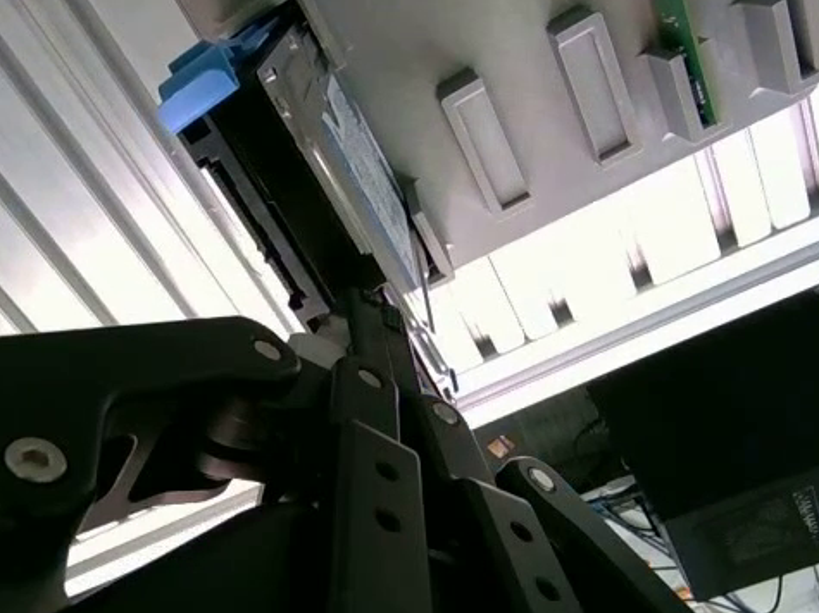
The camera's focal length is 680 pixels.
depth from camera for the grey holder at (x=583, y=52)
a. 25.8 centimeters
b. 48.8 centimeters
a
